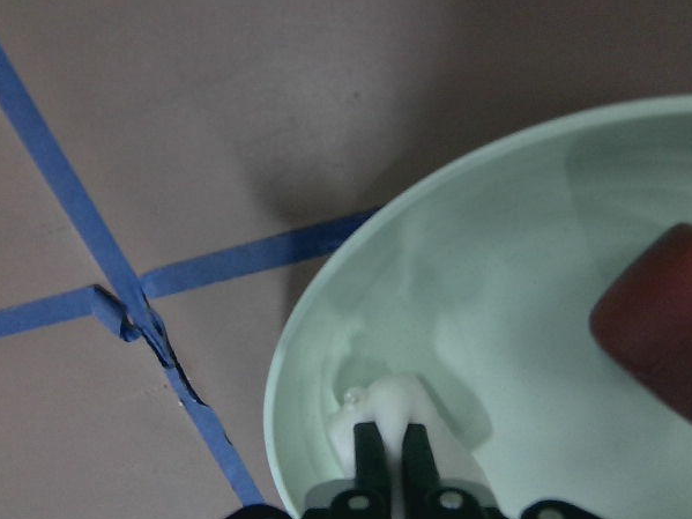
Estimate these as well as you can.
Which of these two is further from the camera: the surface at (181, 267), the surface at (439, 512)?
My answer is the surface at (181, 267).

how much further back is the surface at (614, 492) compared to the surface at (430, 126)
Use meters. A rough figure will do.
The surface at (614, 492) sits 0.05 m further back.

Out of the surface at (52, 27) and the surface at (270, 298), which is closer in?
That's the surface at (52, 27).

At what distance from the camera does the surface at (84, 311) appear in meters? A rough figure will do.
Looks like 0.18 m.

